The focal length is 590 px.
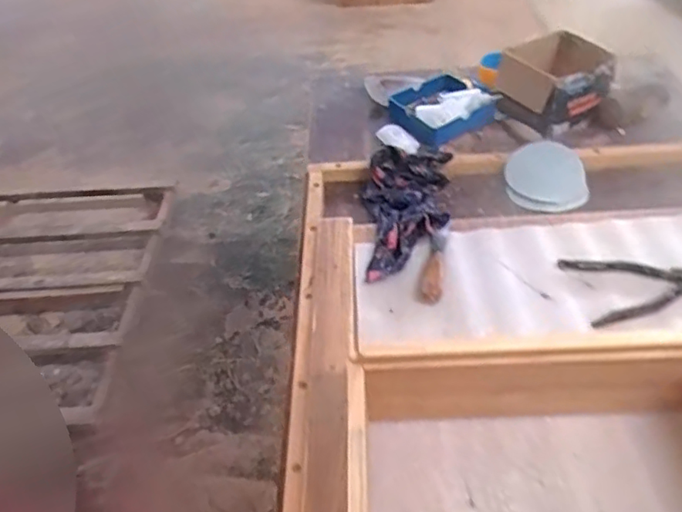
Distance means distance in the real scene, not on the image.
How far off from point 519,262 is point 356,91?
0.516 meters

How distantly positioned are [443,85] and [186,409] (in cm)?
104.5

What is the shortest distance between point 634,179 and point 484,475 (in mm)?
532

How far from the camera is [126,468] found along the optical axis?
4.732 feet

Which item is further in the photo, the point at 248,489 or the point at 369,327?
the point at 248,489

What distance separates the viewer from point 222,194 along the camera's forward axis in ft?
6.918

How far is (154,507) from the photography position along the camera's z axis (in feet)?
4.552

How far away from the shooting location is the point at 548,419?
592 mm

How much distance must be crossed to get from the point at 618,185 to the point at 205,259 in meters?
1.384

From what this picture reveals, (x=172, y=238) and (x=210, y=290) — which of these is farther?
(x=172, y=238)

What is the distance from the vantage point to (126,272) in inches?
71.08

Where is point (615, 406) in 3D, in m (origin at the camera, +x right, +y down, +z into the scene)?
(0.272, 0.149, 0.584)

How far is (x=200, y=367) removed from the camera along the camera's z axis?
162.9 cm

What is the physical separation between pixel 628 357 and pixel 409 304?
25.8cm

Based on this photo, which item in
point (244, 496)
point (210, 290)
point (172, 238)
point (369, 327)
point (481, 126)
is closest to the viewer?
point (369, 327)

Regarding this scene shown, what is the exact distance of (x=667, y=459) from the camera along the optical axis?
553 millimetres

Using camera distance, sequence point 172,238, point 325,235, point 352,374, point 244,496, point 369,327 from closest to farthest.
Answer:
point 352,374 → point 369,327 → point 325,235 → point 244,496 → point 172,238

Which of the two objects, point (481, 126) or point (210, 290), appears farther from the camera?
point (210, 290)

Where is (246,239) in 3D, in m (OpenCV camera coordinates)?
(-0.323, -0.057, 1.999)

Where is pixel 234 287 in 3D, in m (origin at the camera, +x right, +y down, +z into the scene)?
(-0.332, 0.097, 1.821)

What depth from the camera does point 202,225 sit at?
2086 mm

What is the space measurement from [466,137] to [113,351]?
1167 mm

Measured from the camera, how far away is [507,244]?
773 millimetres
